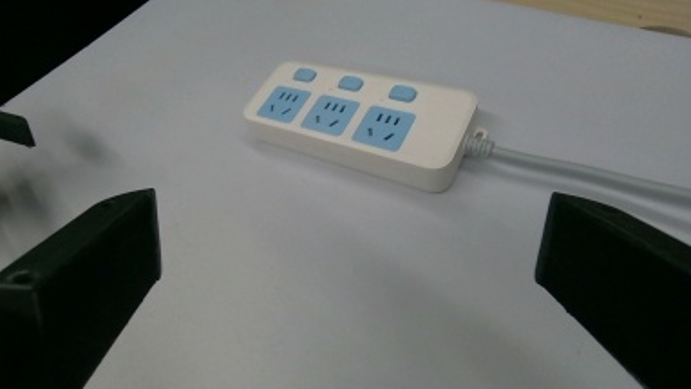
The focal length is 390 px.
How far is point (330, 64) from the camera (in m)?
0.364
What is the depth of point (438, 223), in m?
0.245
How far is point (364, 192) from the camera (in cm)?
27.3
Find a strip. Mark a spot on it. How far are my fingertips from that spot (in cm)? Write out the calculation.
Where the fingertips would meet: at (338, 194), depth ≈ 11.2 cm
Strip: at (362, 123), depth ≈ 27.2 cm
Ahead = object depth - fingertip depth = 27.2 - 11.2 = 16.0 cm
Right of the fingertips ≈ 3.0 cm
Down from the fingertips ≈ -3.9 cm
Total distance = √(ahead² + right² + down²) = √(16.0² + 3.0² + (-3.9)²) = 16.7 cm
